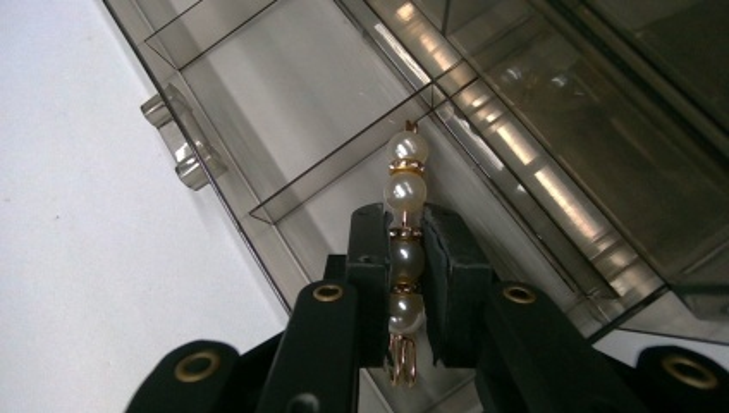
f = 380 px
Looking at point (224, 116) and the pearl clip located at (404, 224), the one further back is point (224, 116).
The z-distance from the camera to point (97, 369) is 4.7 inches.
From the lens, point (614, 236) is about 4.2 inches away.
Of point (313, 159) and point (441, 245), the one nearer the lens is point (441, 245).
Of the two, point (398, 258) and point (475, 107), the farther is point (475, 107).
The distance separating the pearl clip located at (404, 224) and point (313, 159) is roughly 2.0 inches.
